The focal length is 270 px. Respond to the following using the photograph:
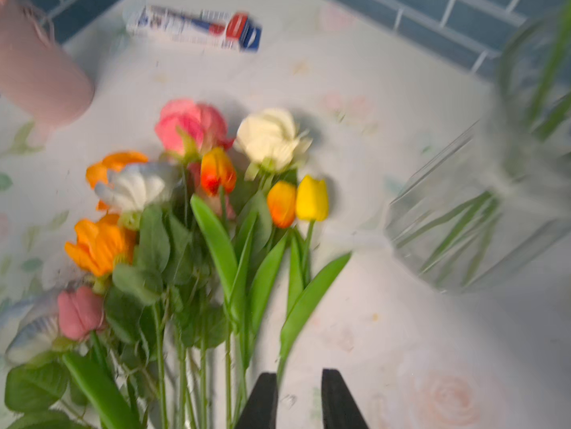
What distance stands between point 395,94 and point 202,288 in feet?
1.036

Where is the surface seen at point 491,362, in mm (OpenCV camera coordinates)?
(185, 124, 231)

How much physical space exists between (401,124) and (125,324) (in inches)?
13.98

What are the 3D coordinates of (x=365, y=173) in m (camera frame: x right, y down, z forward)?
(0.093, -0.043, 0.311)

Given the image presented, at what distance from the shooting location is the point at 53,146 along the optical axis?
369mm

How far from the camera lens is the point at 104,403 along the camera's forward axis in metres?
0.211

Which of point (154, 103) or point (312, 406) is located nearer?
point (312, 406)

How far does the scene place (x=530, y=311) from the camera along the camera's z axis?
0.241m

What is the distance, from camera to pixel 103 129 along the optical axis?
1.216ft

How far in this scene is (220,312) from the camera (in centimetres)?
26.3

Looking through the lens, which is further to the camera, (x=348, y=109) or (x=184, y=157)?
(x=348, y=109)

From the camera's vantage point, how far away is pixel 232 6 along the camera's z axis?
0.434m

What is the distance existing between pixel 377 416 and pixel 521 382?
0.425ft

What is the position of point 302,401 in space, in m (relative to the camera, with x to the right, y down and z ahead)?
(0.016, 0.158, 0.235)

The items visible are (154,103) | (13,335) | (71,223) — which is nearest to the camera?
(13,335)

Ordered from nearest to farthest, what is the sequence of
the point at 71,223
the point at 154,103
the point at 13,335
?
the point at 13,335 < the point at 71,223 < the point at 154,103

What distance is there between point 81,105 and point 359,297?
1.408 feet

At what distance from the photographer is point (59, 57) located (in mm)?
348

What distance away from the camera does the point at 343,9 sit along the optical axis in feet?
1.352

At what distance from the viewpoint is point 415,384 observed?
23.1 cm

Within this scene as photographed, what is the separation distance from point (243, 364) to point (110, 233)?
0.168 meters

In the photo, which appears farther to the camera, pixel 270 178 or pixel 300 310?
pixel 270 178

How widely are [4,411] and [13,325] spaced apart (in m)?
0.111
